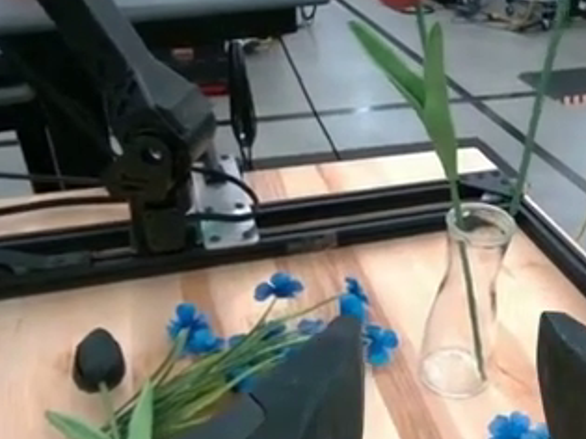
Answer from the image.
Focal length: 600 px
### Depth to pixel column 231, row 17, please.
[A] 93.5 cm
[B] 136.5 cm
A

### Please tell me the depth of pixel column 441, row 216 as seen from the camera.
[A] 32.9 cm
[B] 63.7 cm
B

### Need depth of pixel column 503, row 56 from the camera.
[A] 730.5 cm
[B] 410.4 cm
B

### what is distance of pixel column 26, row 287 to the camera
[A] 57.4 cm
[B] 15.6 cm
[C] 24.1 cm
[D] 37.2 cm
A

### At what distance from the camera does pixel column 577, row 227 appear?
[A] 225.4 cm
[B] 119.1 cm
A

